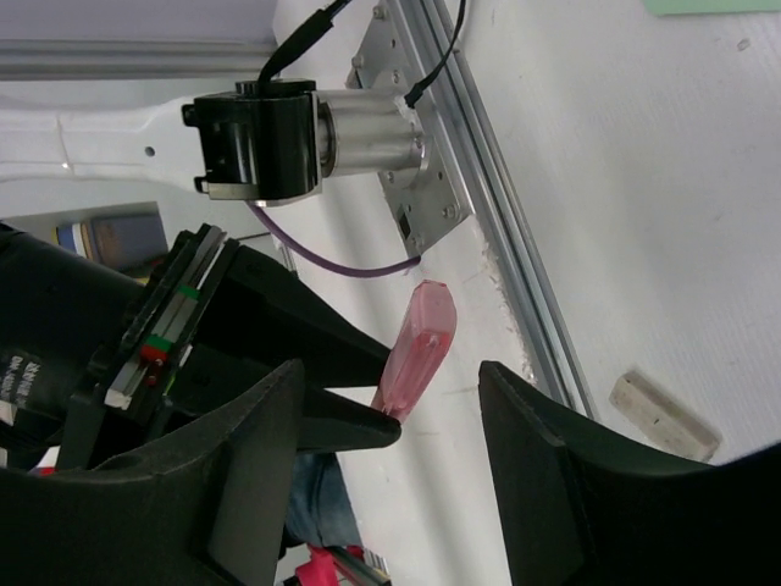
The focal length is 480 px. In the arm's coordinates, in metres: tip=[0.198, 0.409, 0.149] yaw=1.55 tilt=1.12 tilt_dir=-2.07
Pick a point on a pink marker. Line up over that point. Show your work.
Pink marker: pixel (427, 335)
Spot straight below the gripper: (405, 366)
Gap right in the picture ≈ 0.010 m
Gap up in the picture ≈ 0.015 m
Picture right, in the arm's axes = (cos(yaw), sin(yaw)) = (cos(1.55), sin(1.55)) = (0.021, 1.000)
Picture up, in the arm's axes = (-sin(yaw), cos(yaw)) = (-1.000, 0.021)
Move = gap right × picture right + gap up × picture up = 0.010 × (0.021, 1.000) + 0.015 × (-1.000, 0.021) = (-0.015, 0.010) m
Goal = tip + move = (0.198, 0.409) + (-0.015, 0.010) = (0.183, 0.419) m
Length of the move = √((-0.015)² + 0.010²) = 0.018 m
Already lined up (within 0.02 m)? 0.018 < 0.02, so yes
